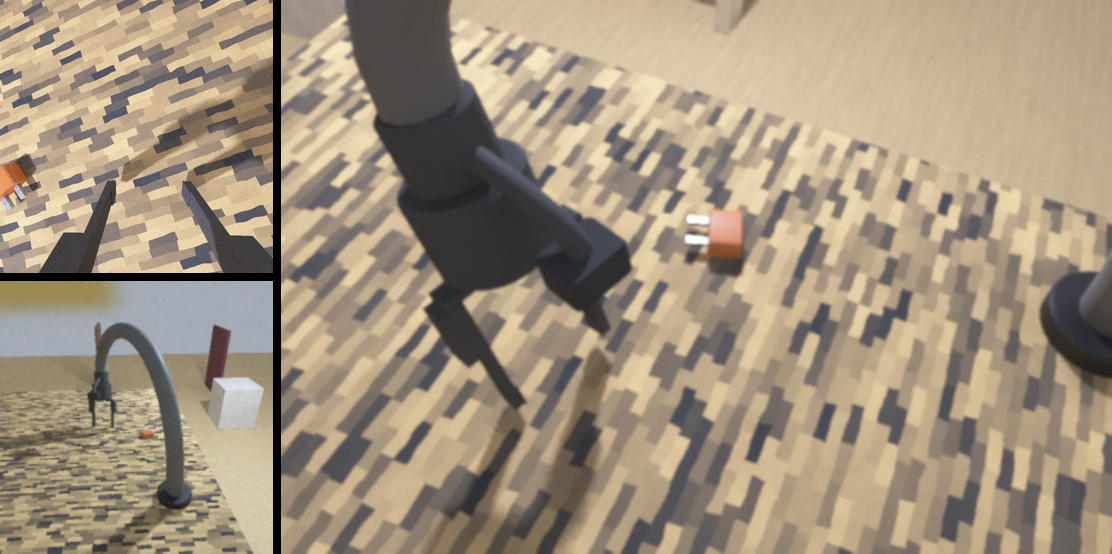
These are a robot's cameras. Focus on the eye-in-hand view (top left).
Question: Estimate the camera's range to the surface at (x=178, y=54). [millimetres]
Answer: 147

Question: distance the plug located at (x=11, y=183) and the surface at (x=244, y=5)
[millimetres]
Answer: 335

Question: The surface at (x=178, y=54) from the surface at (x=5, y=9), distance, in millimetres?
Answer: 259

